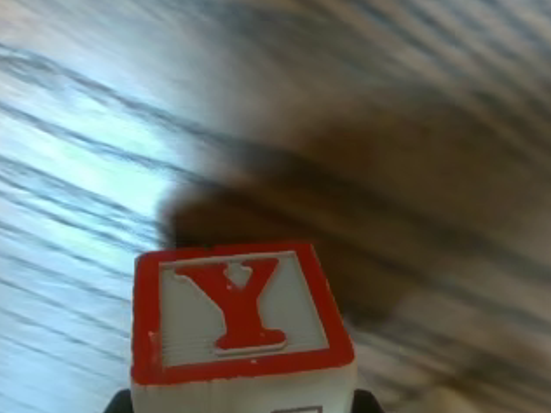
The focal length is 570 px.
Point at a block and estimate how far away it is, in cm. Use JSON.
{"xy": [241, 344], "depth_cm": 8.2}
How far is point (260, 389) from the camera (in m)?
0.079
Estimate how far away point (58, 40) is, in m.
0.084
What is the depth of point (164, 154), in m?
0.092
